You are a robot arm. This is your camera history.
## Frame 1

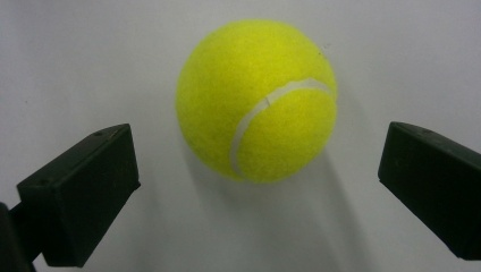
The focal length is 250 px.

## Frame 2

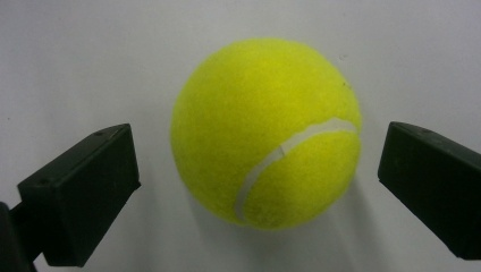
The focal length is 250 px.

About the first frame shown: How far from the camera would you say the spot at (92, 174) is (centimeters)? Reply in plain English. Approximately 6.7 cm.
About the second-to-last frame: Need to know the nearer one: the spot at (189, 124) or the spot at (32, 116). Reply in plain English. The spot at (189, 124) is closer.
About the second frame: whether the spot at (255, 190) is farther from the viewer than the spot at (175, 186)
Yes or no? no
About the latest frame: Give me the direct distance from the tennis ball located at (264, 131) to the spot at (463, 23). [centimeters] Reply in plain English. Roughly 14.6 cm.
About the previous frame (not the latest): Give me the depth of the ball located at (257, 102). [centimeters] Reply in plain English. Maybe 7.6 cm.
